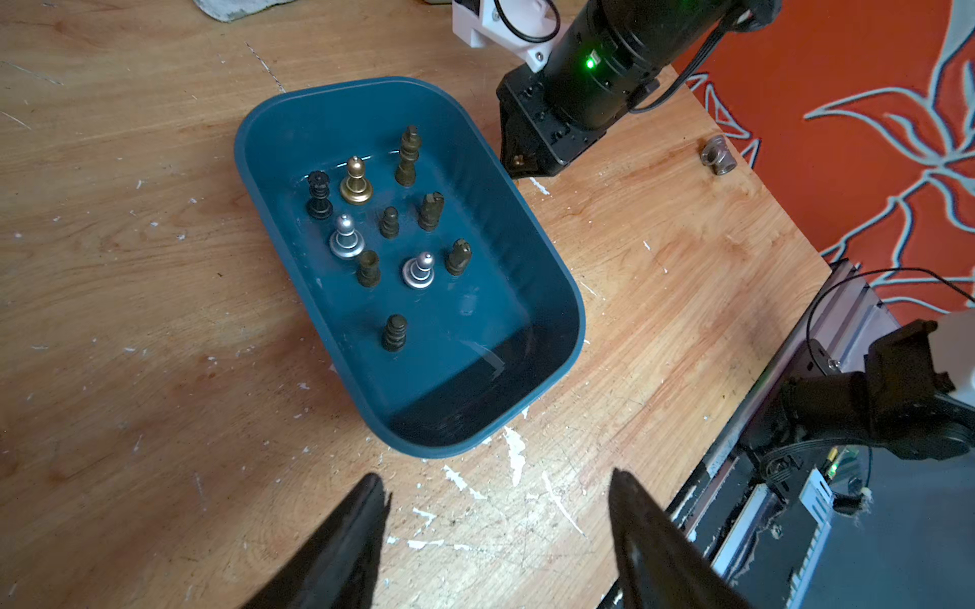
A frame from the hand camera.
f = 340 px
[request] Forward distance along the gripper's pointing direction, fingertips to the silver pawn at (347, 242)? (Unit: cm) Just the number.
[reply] 18.4
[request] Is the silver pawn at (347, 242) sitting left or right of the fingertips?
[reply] left
